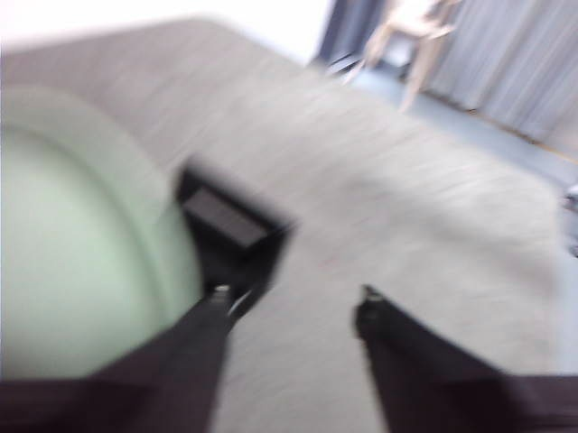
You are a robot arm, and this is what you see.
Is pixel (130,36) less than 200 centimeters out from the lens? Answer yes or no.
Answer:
yes
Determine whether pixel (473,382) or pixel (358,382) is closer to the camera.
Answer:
pixel (473,382)
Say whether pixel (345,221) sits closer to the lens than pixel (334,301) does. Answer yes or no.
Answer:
no
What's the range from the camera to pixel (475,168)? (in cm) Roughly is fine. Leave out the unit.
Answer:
68
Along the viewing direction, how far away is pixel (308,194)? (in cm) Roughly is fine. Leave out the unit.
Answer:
51
